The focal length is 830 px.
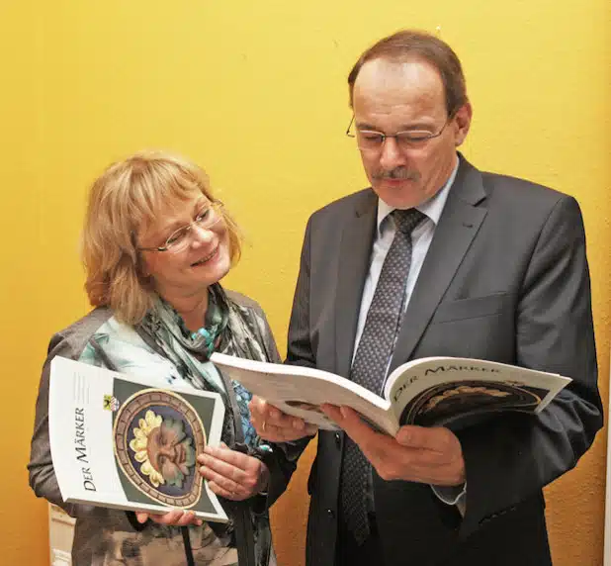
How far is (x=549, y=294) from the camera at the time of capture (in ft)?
4.61

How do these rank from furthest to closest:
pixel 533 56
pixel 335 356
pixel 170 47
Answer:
pixel 170 47, pixel 533 56, pixel 335 356

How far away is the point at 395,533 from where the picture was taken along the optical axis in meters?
1.51

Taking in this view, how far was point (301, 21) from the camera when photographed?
2.13 meters

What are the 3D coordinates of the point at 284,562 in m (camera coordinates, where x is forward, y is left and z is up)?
(2.28, 0.06, -0.77)

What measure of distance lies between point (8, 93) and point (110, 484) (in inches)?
54.5

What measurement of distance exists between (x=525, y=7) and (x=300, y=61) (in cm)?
58

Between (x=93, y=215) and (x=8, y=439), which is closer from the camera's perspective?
(x=93, y=215)

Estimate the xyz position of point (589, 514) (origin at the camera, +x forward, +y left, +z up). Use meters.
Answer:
(1.98, -0.68, -0.55)

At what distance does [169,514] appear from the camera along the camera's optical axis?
1.54 metres

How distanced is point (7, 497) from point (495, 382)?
1.87 metres

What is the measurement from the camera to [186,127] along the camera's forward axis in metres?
2.30

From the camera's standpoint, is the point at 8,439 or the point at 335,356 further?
the point at 8,439

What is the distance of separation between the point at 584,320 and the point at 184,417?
770mm

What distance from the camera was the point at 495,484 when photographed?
1.31 meters

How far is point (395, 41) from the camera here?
154cm

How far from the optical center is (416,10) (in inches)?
79.1

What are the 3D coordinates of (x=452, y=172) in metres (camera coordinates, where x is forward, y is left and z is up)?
(1.59, -0.28, 0.21)

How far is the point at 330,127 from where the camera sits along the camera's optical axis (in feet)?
7.04

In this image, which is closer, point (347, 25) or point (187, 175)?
point (187, 175)

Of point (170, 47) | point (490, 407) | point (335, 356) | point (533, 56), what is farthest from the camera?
point (170, 47)

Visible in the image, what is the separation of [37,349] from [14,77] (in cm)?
81

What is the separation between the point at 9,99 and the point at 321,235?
1.19m
